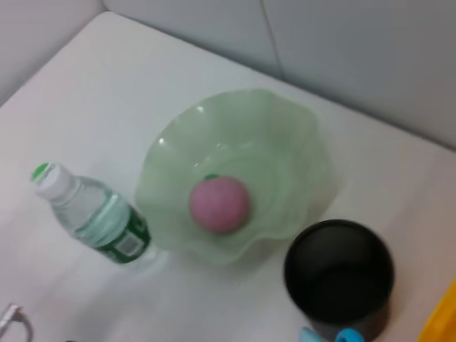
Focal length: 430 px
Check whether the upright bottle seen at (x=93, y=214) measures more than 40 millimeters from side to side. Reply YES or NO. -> YES.
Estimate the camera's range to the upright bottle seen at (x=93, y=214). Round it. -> 41 centimeters, roughly.
